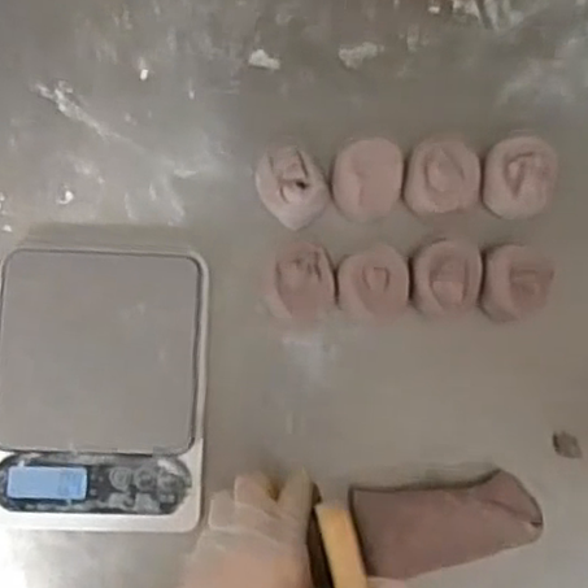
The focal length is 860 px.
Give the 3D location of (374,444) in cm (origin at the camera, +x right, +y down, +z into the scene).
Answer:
(5.3, 9.8, 57.5)

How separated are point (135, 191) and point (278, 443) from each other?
7.50 inches

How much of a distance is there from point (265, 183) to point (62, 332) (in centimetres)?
15.5

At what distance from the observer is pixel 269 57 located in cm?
58.3

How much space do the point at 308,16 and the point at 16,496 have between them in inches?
14.44

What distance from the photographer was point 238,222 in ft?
1.889

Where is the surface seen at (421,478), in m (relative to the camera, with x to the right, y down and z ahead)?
(0.083, 0.120, 0.576)

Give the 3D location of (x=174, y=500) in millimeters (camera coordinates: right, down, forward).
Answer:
(-74, 127, 541)

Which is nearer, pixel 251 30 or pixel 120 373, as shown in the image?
pixel 120 373

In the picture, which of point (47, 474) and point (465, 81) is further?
point (465, 81)

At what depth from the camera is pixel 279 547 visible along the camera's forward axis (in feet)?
1.588

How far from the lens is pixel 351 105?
1.914 feet

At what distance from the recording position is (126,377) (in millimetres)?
526

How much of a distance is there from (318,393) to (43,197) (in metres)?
0.224

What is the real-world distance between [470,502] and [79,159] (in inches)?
13.10

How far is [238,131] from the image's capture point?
0.576 metres

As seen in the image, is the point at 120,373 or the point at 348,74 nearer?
the point at 120,373

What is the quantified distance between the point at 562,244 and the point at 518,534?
0.188 meters

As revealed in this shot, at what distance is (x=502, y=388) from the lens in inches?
22.76

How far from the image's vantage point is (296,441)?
22.19 inches

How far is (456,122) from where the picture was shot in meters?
0.586
